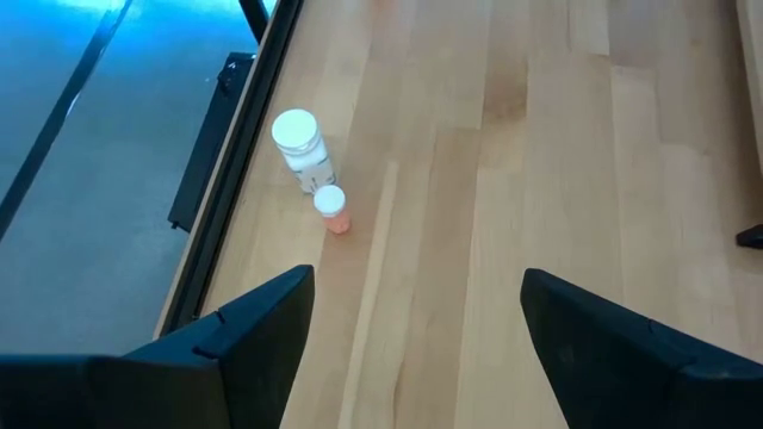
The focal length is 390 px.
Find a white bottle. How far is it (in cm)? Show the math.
Pixel: (298, 137)
Opposite edges: (285, 158), (324, 141)
Span in pixels = sqrt((324 - 285)^2 + (158 - 141)^2) = 43 px
Real span: about 3.7 cm
Distance from the camera = focal length * real span / span in pixels = 390 * 3.7 / 43 = 33.6 cm
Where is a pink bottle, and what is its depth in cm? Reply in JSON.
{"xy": [329, 200], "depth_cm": 32.8}
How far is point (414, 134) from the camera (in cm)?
42.0
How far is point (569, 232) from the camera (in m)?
0.372
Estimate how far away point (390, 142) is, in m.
0.418
